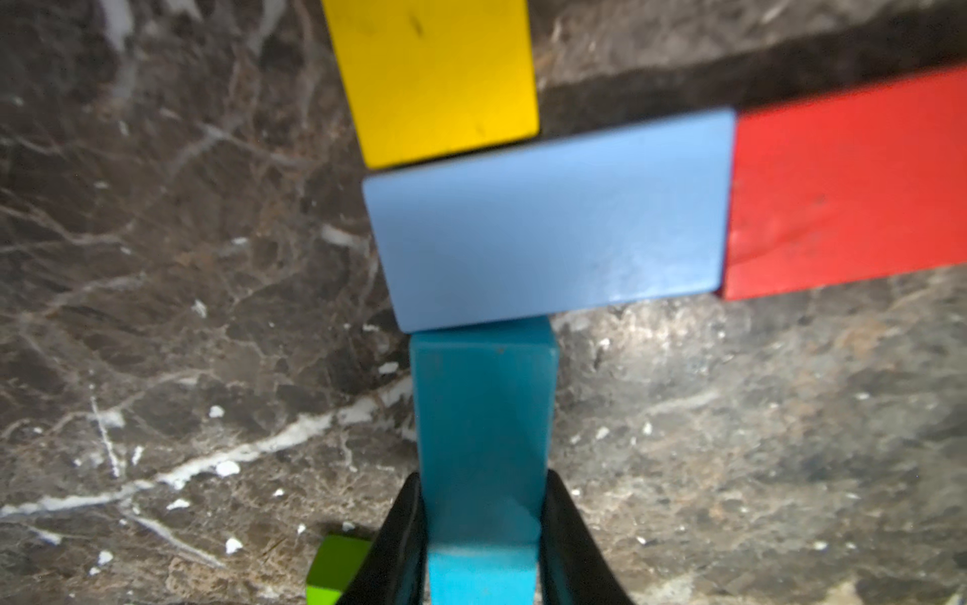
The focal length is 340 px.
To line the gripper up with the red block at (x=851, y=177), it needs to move 0.06 metres right.
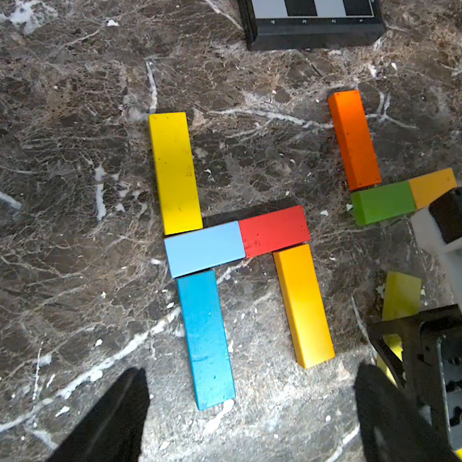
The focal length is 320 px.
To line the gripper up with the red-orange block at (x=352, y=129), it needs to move 0.10 metres right.
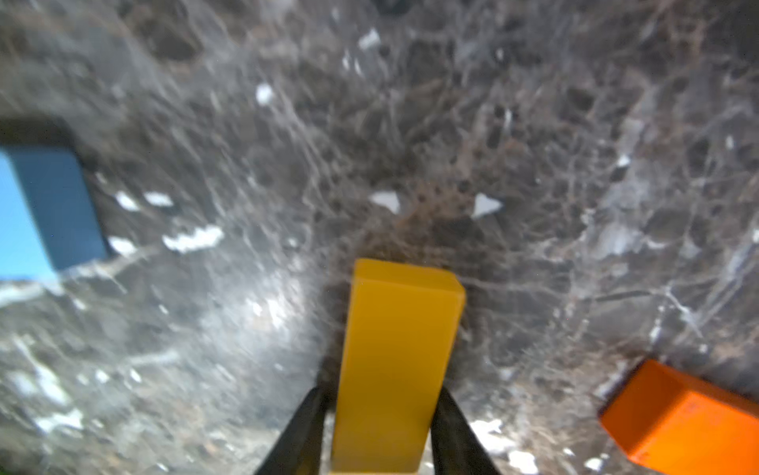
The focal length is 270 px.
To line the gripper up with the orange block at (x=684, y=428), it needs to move 0.10 metres right.
